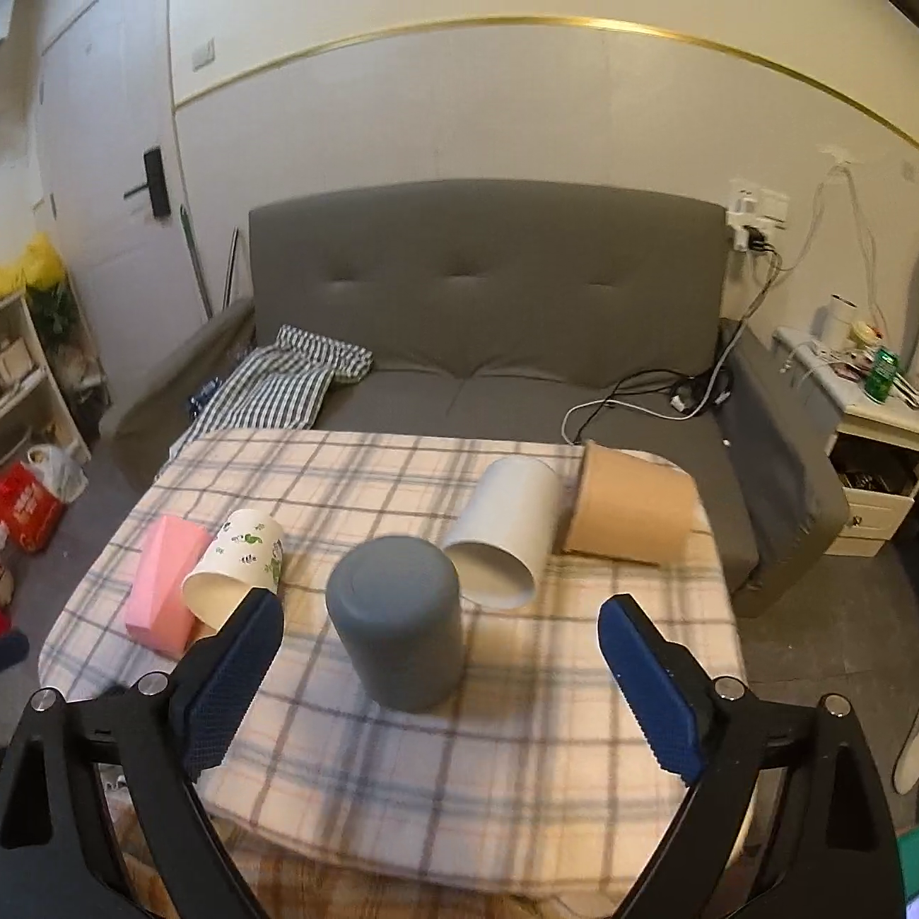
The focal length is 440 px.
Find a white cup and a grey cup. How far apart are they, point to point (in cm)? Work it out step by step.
White cup: at (503, 541), depth ≈ 26.4 cm
Grey cup: at (397, 623), depth ≈ 19.0 cm
Gap across the image ≈ 6.4 cm
Depth gap = 26.4 − 19.0 = 7.4 cm
Distance = √(gap across the image² + depth gap²) = √(6.4² + 7.4²) = 9.8 cm
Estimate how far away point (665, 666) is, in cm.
7.4
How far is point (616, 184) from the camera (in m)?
0.758
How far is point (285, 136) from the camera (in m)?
0.826
